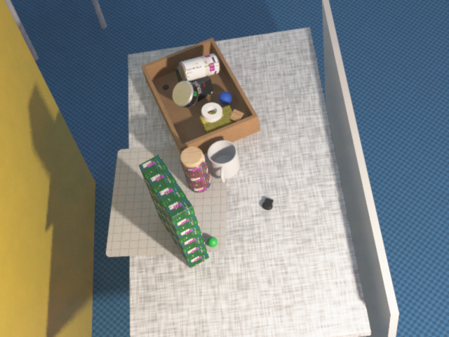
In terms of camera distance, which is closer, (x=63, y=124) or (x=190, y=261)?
(x=190, y=261)

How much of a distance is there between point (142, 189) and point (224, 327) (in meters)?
0.530

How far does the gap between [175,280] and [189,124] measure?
55.1cm

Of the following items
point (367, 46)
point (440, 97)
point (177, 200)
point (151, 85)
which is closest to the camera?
point (177, 200)

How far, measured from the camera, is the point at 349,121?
2227 mm

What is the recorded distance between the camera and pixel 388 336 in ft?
6.561

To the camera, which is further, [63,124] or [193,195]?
[63,124]

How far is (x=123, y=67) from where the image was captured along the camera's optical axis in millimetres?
3683

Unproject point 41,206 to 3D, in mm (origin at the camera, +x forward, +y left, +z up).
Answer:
(2523, 609, -125)

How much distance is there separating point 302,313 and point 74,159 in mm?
1339

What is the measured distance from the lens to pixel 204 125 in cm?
239.0

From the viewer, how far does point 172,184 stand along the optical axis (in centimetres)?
198.1

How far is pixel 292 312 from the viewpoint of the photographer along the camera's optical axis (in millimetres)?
2044

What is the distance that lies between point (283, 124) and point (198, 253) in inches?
21.20

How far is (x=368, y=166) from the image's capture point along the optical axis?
3176 millimetres

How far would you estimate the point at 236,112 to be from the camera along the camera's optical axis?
2356mm

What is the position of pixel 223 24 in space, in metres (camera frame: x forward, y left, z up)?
(3.753, 0.005, 0.712)
